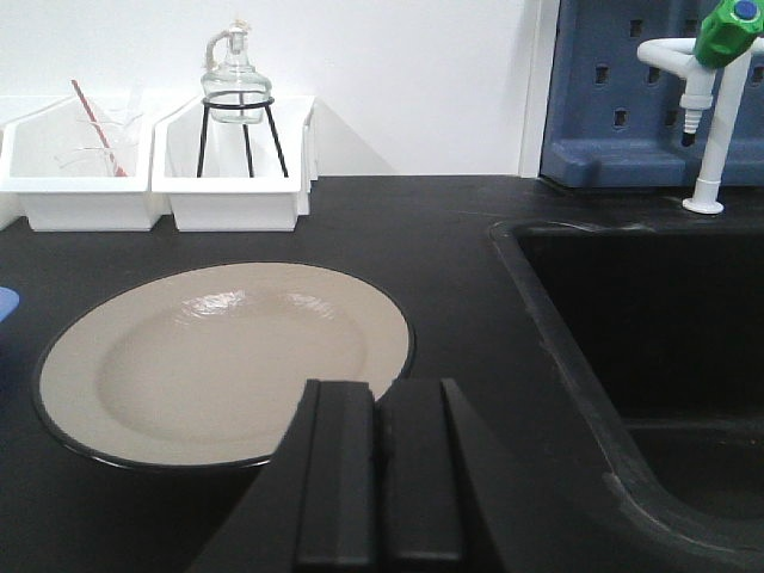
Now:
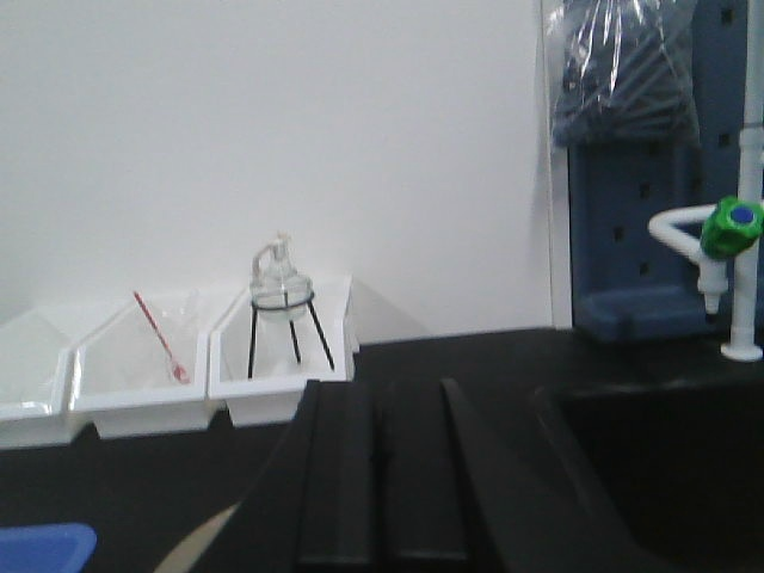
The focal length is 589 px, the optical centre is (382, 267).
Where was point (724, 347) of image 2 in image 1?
[686, 201]
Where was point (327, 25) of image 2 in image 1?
out of view
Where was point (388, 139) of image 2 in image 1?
out of view
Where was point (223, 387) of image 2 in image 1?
[168, 182]
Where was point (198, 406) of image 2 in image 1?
[140, 202]
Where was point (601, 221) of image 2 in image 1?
[586, 60]
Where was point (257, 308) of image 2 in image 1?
[208, 105]
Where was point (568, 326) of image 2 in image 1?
[534, 175]
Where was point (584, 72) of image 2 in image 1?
out of view
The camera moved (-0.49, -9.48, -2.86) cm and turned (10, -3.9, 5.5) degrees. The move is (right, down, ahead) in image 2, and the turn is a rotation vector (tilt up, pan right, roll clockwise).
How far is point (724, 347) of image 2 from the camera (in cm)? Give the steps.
Match in image 1: (686, 201)
Lens distortion: small
Corrected for the turn = (686, 201) rotated by (-10, 3.9, -5.5) degrees = (733, 272)
Parallax in y = 272 - 347 = -75 px
Pixels from centre = 272 - 267 = 5 px
Depth = (focal length * move down - pixels from centre * move ahead) / parallax = (589 * (-9.48) - 5 * (-2.86)) / (-75) = (-5583.72 - (-14.3)) / (-75) = -5569.42 / (-75) = 74.3 cm
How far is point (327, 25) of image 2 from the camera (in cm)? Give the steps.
Match in image 1: out of view, so can't triangulate
Depth ~ 77.9 cm
